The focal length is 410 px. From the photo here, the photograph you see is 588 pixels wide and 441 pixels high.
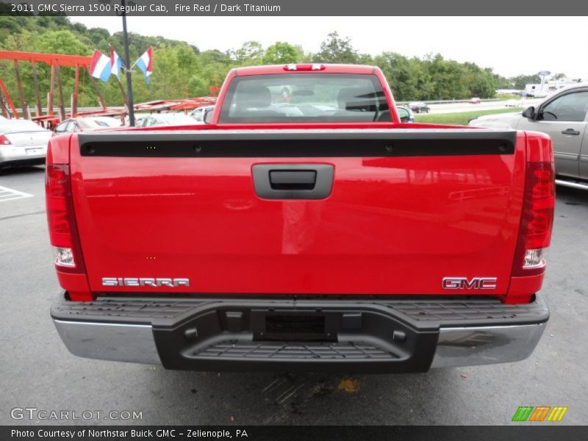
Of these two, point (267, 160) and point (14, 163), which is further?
point (14, 163)

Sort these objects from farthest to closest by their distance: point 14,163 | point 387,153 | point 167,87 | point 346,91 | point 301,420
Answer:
point 167,87 → point 14,163 → point 346,91 → point 301,420 → point 387,153

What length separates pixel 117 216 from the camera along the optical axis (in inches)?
73.9

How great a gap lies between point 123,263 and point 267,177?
2.66 ft

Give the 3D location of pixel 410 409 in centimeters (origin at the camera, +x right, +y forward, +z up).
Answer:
(70, 247, -114)

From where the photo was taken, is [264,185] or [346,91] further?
[346,91]

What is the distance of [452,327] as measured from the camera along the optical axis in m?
1.81

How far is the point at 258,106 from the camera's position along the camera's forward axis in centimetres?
395

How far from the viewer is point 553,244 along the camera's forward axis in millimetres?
5387

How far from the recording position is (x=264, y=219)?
1.84 m

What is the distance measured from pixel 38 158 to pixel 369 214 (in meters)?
12.4

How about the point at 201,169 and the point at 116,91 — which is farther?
the point at 116,91

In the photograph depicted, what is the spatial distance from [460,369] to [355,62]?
161 ft

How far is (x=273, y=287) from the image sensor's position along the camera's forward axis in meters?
1.96

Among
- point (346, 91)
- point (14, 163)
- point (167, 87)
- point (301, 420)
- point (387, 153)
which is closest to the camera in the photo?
point (387, 153)

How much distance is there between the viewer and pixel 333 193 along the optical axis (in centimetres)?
180

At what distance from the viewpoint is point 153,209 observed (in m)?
1.87

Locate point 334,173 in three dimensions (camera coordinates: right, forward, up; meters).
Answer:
(0.18, 1.81, 0.21)

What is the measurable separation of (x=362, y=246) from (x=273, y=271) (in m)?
0.43

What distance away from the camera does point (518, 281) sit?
1.91 meters

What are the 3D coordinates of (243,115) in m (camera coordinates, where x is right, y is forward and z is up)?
(-0.49, 3.94, 1.02)

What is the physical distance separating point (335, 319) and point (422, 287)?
0.44 metres

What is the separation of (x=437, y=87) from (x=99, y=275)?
86.5 m
